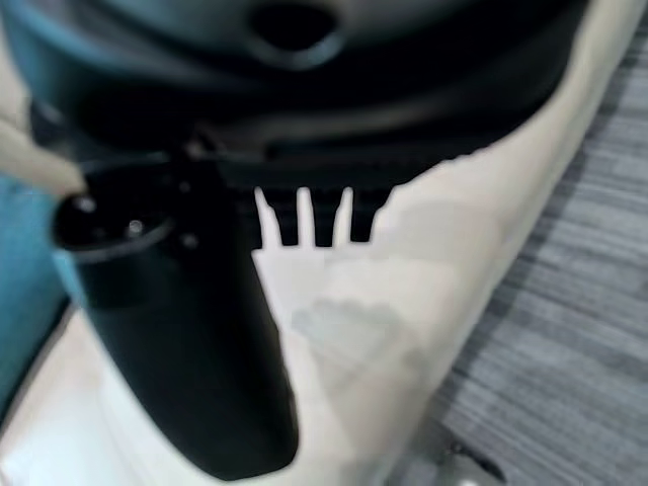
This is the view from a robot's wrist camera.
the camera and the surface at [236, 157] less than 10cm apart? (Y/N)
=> Y
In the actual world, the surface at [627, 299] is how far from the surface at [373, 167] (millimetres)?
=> 661mm
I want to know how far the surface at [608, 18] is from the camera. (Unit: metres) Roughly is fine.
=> 0.34m
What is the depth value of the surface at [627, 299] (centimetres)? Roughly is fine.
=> 50cm
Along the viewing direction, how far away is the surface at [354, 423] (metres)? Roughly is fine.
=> 0.27m
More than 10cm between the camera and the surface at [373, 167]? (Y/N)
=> N
